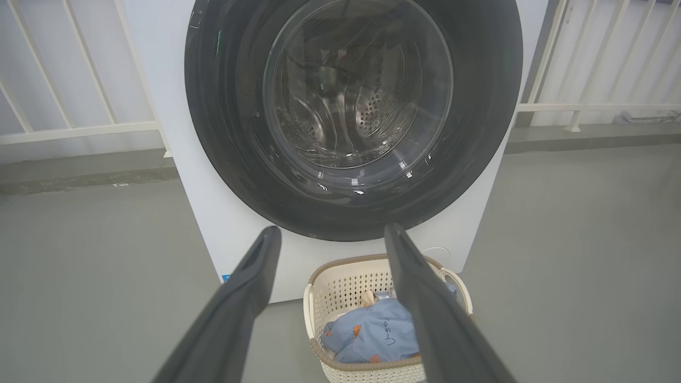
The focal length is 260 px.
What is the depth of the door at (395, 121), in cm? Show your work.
Actual span ≈ 46.3 cm
Edge pixels: (192, 121), (509, 121)
Span in the image = 509 - 192 = 317 px
Depth = focal length * actual span / span in the image = 260 * 46.3 / 317 = 38.0 cm
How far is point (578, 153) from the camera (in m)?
1.313
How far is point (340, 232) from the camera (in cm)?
47.0
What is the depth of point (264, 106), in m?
0.382
